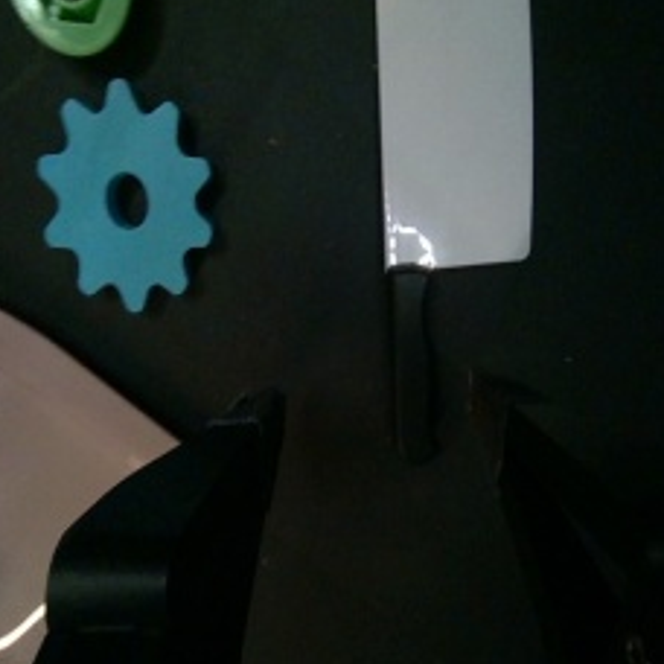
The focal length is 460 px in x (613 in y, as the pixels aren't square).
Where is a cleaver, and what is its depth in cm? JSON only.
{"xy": [455, 120], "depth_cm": 16.6}
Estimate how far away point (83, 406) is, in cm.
16.8
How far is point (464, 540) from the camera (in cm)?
19.2
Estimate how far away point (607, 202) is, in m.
0.175
